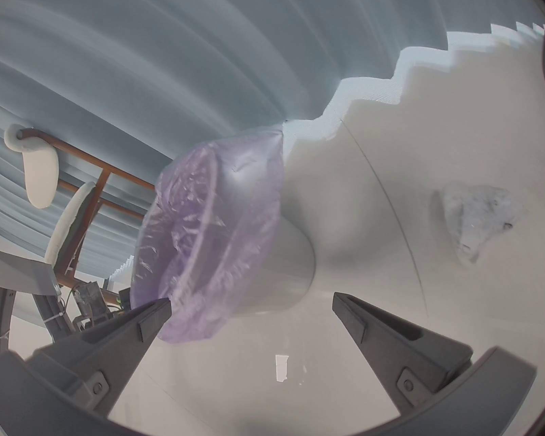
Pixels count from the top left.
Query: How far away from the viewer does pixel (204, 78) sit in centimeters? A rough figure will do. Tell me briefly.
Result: Close to 30 cm.
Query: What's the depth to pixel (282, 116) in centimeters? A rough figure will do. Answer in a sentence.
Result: Pixel (282, 116) sits about 46 cm away.
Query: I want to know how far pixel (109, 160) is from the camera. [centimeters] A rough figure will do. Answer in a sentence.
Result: That's 41 cm.
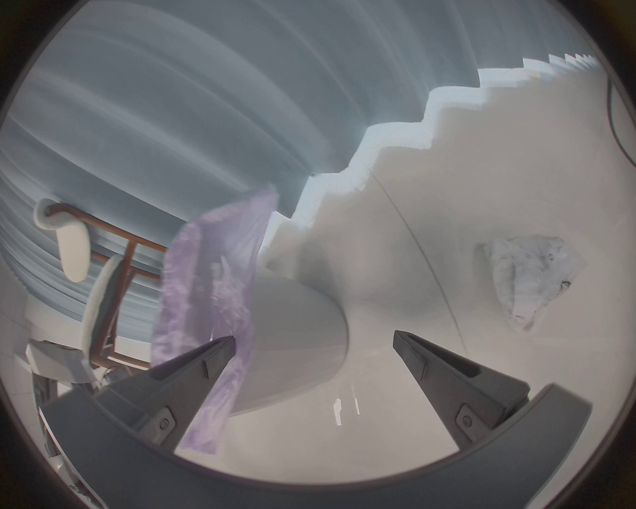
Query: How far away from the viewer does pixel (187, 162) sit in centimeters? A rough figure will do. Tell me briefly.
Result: Close to 35 cm.
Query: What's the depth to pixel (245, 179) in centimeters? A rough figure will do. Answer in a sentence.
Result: Pixel (245, 179) sits about 34 cm away.
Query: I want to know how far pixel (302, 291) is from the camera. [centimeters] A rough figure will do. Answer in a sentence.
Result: That's 24 cm.
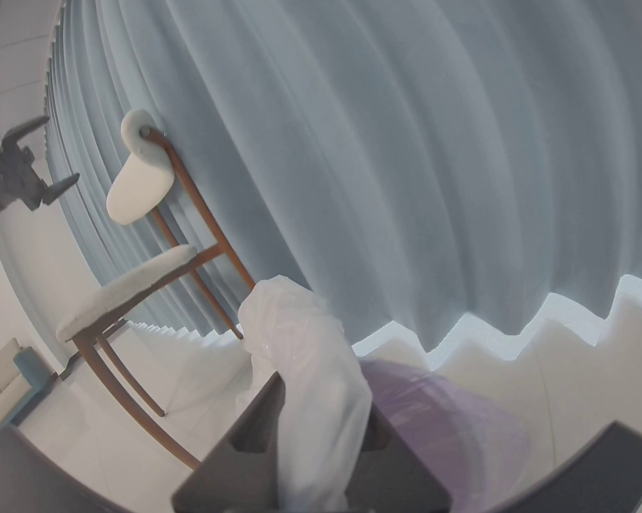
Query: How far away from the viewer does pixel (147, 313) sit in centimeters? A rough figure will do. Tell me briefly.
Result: Close to 141 cm.
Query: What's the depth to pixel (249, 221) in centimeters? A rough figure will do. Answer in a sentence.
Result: Pixel (249, 221) sits about 52 cm away.
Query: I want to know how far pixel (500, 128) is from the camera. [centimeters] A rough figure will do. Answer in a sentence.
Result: That's 20 cm.
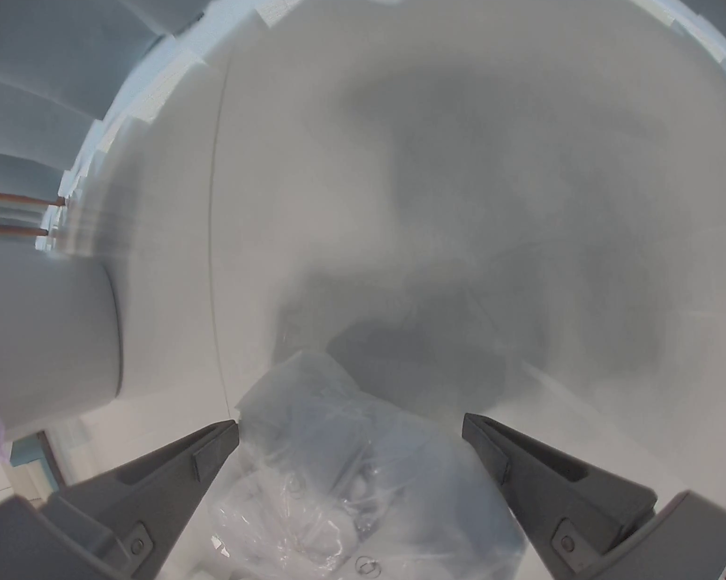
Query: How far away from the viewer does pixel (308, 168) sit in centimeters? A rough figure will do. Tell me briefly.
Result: Close to 13 cm.
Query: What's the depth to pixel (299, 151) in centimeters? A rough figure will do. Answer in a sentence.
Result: Pixel (299, 151) sits about 13 cm away.
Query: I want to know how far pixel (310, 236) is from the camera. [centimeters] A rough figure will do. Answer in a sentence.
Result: That's 13 cm.
